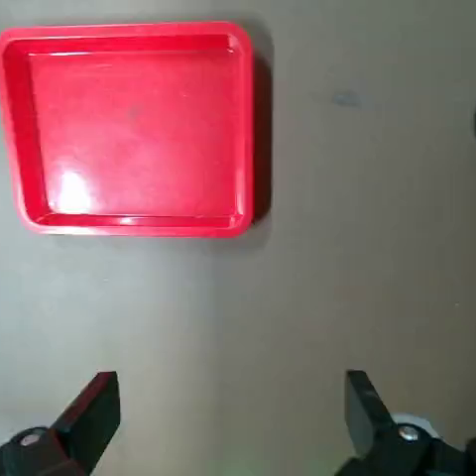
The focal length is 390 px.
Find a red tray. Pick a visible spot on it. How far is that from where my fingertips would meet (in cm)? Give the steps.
Where the fingertips would meet: pixel (235, 374), depth ≈ 15.6 cm
Red tray: pixel (128, 118), depth ≈ 51.5 cm
Ahead = object depth - fingertip depth = 51.5 - 15.6 = 35.9 cm
Right of the fingertips ≈ -16.4 cm
Down from the fingertips ≈ -21.8 cm
Straight-line distance = √(ahead² + right² + down²) = √(35.9² + (-16.4)² + (-21.8)²) = 45.1 cm
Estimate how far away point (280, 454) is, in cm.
62.7
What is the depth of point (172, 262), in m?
0.561
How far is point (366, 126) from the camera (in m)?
0.492
